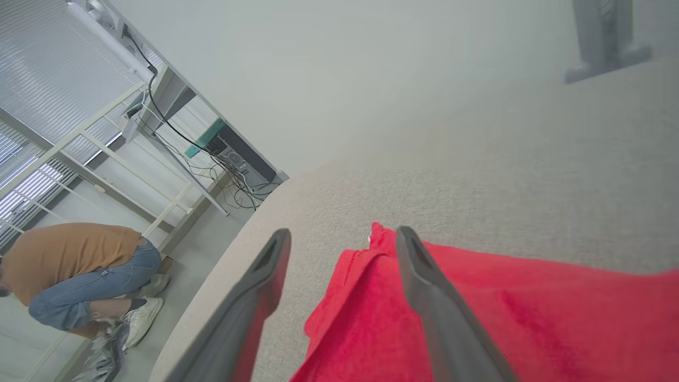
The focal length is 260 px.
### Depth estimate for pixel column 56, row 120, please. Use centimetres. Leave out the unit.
168.9

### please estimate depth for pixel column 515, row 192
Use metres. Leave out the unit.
0.200

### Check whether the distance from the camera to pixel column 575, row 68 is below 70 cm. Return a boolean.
true

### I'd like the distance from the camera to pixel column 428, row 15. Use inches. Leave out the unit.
18.3

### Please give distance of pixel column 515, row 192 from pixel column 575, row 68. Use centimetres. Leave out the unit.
41.8

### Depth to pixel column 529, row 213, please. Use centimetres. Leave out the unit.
18.1

